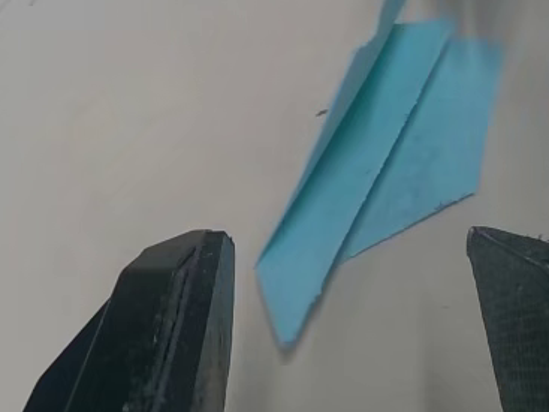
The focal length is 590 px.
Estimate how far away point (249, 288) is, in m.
0.17
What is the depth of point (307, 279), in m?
0.17
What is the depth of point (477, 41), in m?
0.21
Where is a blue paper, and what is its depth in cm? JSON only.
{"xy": [434, 167], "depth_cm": 18.1}
